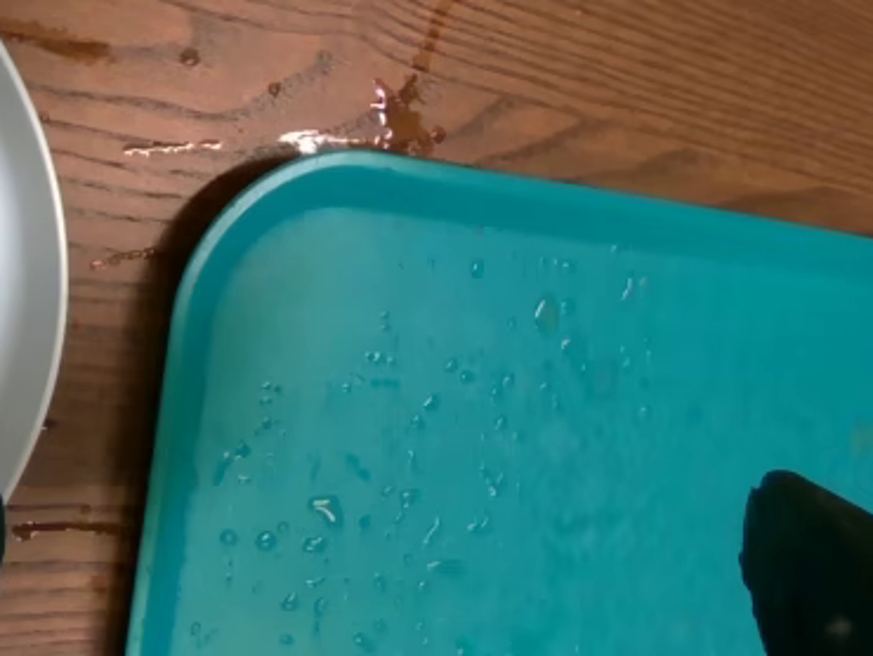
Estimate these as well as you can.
Q1. How far is the fingertip position from the light blue plate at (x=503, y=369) in meters? Tell me briefly.
A1. Close to 0.156 m.

